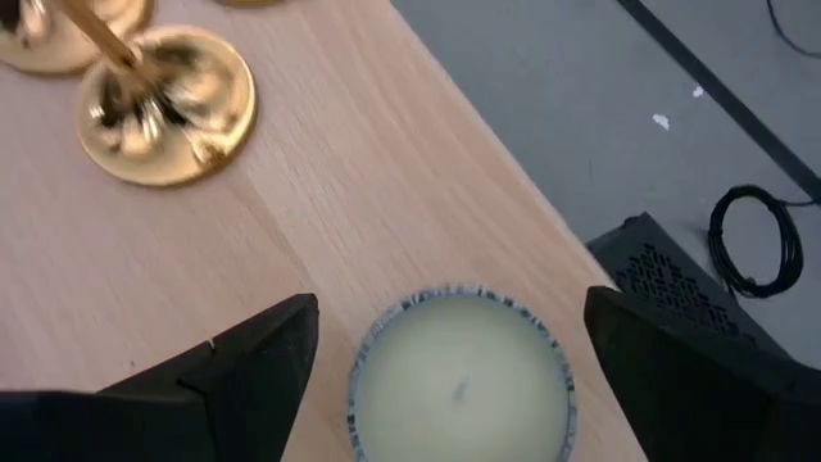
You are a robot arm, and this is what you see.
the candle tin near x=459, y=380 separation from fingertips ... 2 cm.
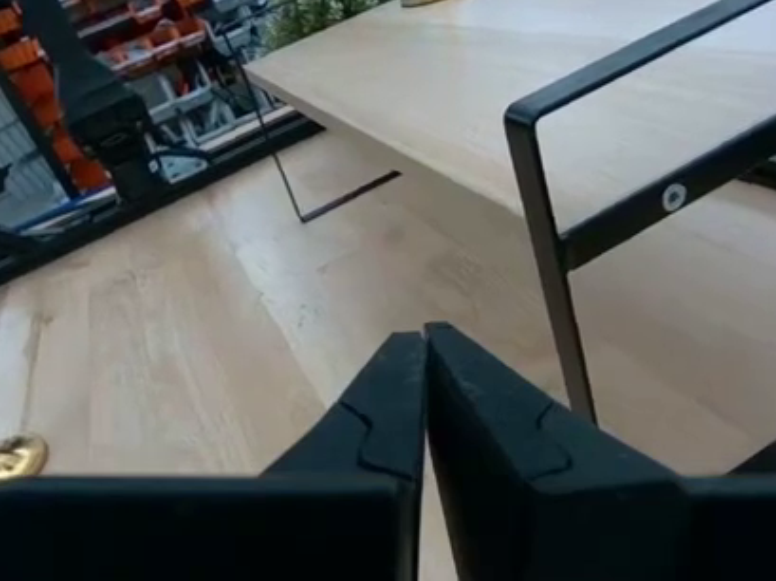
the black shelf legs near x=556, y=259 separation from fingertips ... 5 cm.
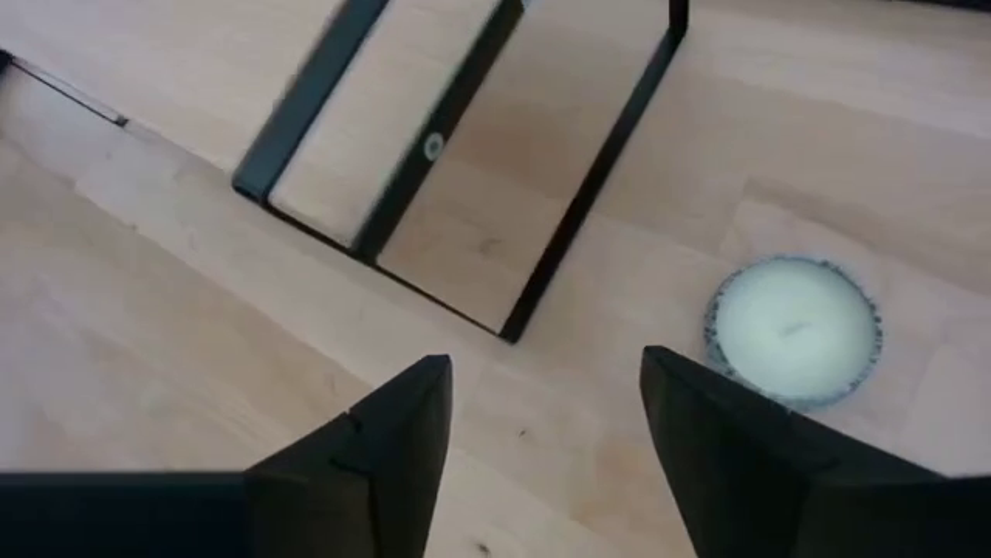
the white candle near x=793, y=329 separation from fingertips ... 14 cm.
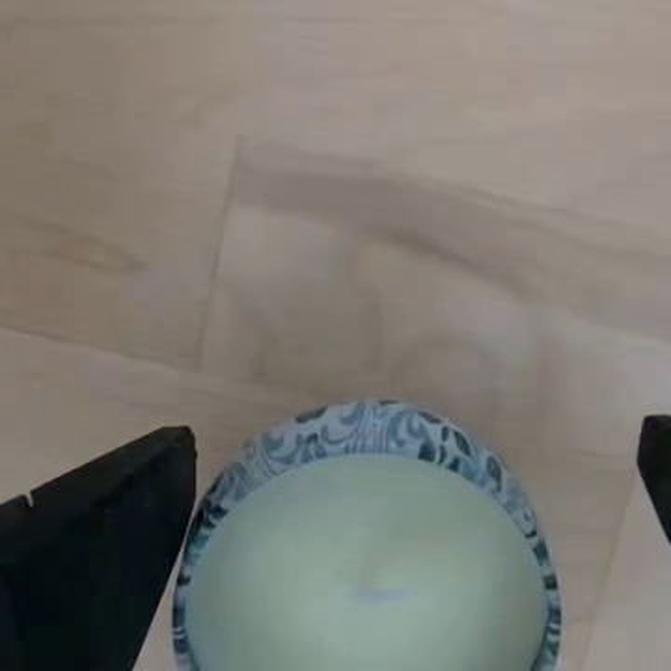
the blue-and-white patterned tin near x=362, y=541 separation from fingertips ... 2 cm.
